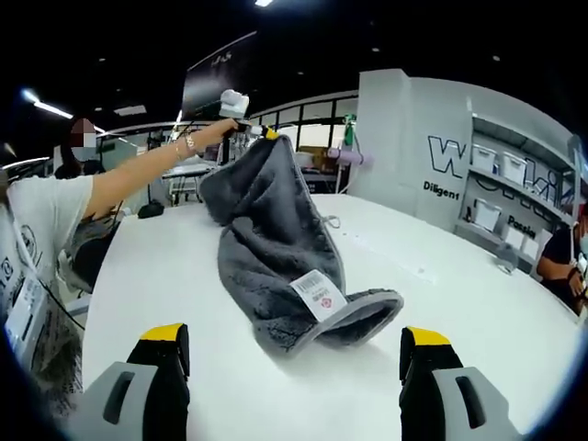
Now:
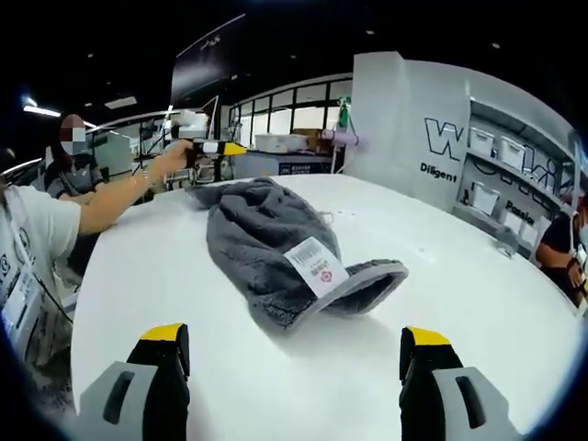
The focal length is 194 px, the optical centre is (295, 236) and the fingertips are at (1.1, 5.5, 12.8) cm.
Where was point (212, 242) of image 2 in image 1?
[222, 264]
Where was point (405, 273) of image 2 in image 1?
[401, 302]
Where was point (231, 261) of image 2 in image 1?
[238, 286]
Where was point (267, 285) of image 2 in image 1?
[271, 311]
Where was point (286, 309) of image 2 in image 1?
[289, 332]
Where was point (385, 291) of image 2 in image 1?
[382, 322]
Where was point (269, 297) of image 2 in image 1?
[273, 322]
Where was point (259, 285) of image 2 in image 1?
[263, 311]
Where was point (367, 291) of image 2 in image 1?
[365, 322]
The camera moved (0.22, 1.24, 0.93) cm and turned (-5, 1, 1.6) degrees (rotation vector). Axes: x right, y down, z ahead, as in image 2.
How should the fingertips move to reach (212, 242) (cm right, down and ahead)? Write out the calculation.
In image 1: (222, 264)
Lens distortion: small
Without the rotation = (222, 264) rotated by (5, -1, -1.6) degrees = (219, 249)
Shift in x = 219 − 212 = 7 px, too small to triangulate
Estimated depth ≈ 29.1 cm
Right of the camera ≈ -13.2 cm
Down from the camera ≈ 0.8 cm
Offset = (right, down, depth) − fingertips = (-13.2, 0.8, 29.1) − (1.1, 5.5, 12.8) = (-14.3, -4.7, 16.3) cm
If I closed now, would that point be between the fingertips? no
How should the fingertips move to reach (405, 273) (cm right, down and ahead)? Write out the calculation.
In image 1: (401, 302)
Lens distortion: too large to triangulate
Estimated depth ≈ 13.9 cm
Right of the camera ≈ 9.1 cm
Down from the camera ≈ 3.0 cm
Offset = (right, down, depth) − fingertips = (9.1, 3.0, 13.9) − (1.1, 5.5, 12.8) = (8.0, -2.5, 1.1) cm
If I closed now, would that point be between the fingertips? no
